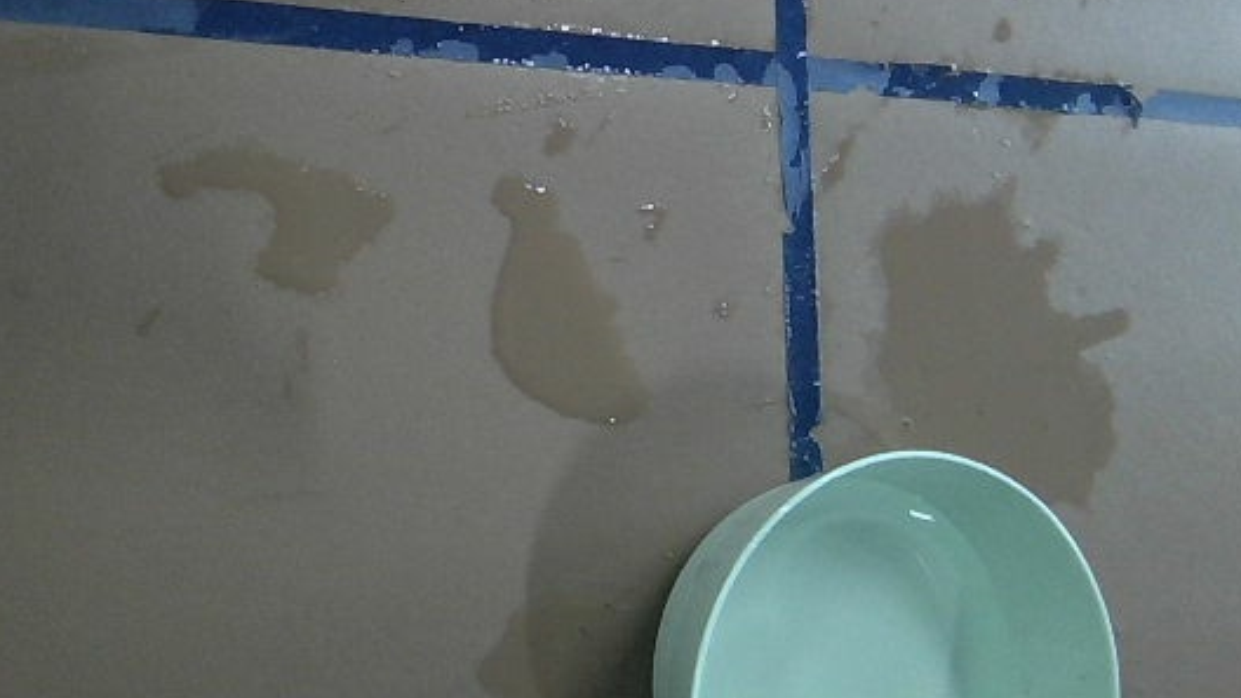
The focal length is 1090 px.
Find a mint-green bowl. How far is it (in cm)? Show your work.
Position in the image: (887, 670)
Edge pixels: (656, 649), (1115, 649)
Size in pixels = 1115 − 656 = 459 px
Real size ≈ 11.6 cm
Distance from the camera = focal length × real size ÷ size in pixels = 1090 × 11.6 ÷ 459 = 27.5 cm
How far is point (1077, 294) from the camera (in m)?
0.332
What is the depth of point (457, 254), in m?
0.271
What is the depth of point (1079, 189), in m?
0.336
